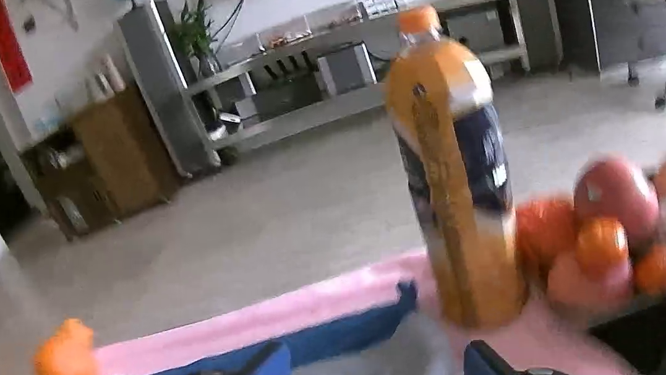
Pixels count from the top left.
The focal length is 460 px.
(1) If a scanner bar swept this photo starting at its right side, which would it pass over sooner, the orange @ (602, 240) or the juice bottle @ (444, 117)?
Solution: the orange
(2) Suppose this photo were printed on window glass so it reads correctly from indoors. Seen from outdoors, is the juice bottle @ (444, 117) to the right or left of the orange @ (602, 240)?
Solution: right
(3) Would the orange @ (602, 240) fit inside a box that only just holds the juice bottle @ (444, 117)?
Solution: yes
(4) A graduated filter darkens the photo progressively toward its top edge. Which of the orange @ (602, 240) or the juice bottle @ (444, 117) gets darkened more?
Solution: the juice bottle
